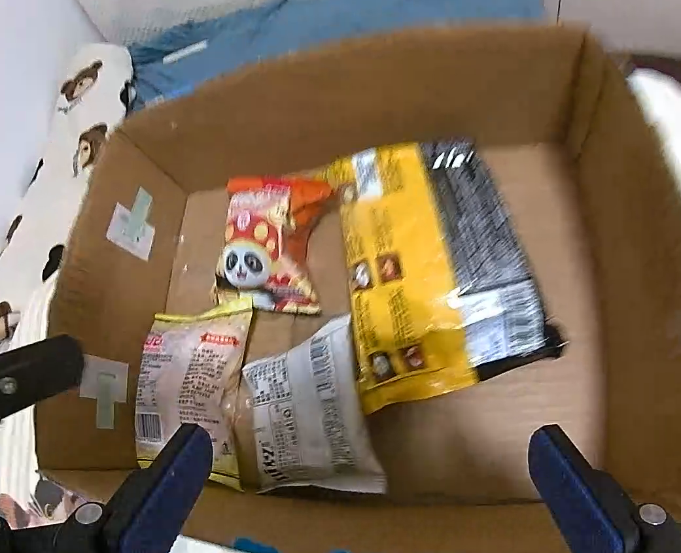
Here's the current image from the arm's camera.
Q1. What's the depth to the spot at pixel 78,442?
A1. 21.0 centimetres

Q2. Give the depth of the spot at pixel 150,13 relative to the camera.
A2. 117.0 centimetres

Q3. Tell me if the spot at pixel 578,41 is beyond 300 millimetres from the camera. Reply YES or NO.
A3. NO

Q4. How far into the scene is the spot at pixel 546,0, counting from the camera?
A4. 120.6 centimetres

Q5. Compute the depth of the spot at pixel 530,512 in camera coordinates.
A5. 16.0 centimetres

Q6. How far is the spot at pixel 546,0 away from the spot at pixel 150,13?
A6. 153.8 centimetres

